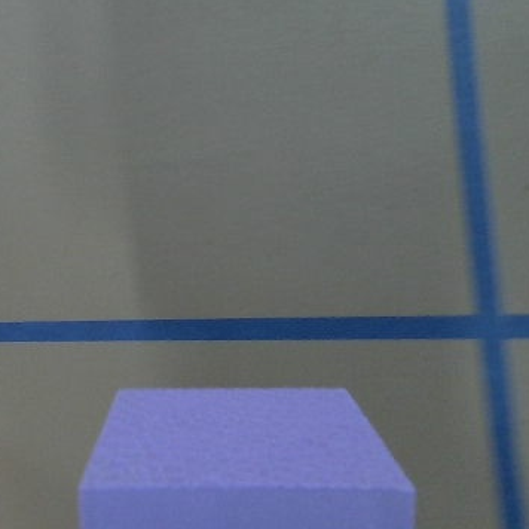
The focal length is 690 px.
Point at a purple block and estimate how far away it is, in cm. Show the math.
Position in the image: (207, 482)
Edge pixels: (82, 483), (410, 483)
Apparent size = 410 - 82 = 328 px
Real size ~ 4.8 cm
Depth = focal length * real size / apparent size = 690 * 4.8 / 328 = 10.1 cm
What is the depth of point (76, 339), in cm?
33.9
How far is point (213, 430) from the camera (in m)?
0.118
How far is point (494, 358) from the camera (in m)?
0.286
